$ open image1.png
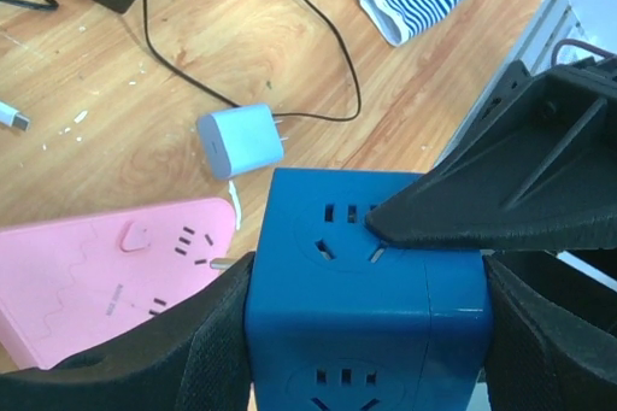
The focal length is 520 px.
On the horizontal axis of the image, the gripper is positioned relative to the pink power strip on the right.
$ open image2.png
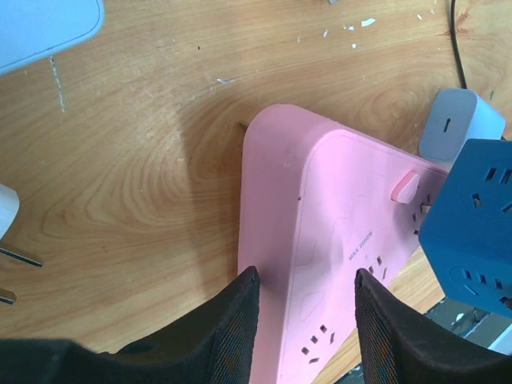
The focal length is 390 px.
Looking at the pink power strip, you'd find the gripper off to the left in this shot.
